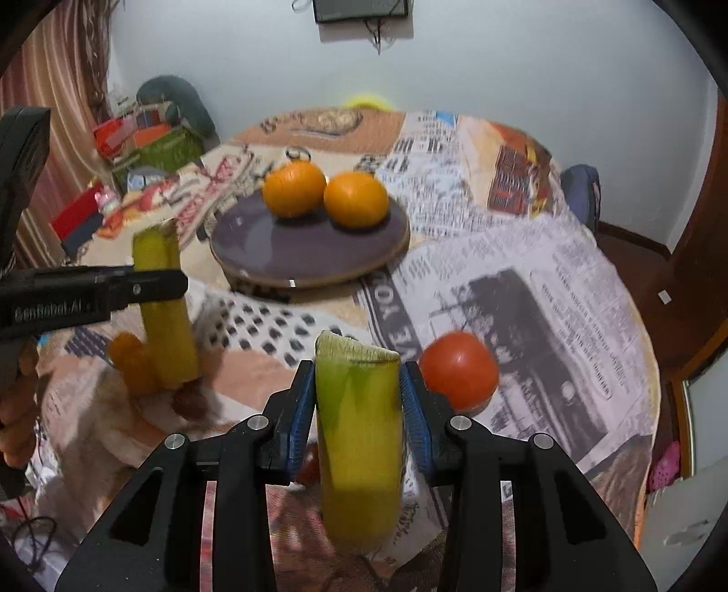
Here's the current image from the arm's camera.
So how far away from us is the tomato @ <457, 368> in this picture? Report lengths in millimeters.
145 millimeters

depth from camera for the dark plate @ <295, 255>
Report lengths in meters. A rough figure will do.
0.25 meters

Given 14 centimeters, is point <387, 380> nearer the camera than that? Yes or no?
yes

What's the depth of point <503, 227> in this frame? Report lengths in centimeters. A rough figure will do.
26 centimeters

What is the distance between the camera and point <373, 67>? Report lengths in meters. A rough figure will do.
0.93 meters

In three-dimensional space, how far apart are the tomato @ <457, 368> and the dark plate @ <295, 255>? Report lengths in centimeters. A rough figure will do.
17 centimeters

